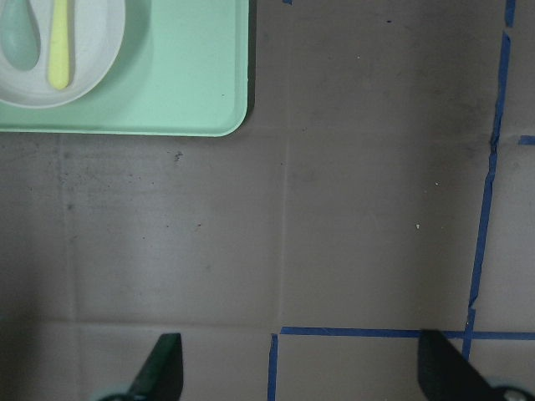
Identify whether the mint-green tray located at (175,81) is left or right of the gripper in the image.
left

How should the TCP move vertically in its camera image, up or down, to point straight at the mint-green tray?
up

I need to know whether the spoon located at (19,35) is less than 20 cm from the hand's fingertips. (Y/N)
N

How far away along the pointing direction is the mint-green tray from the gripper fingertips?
27.2 cm

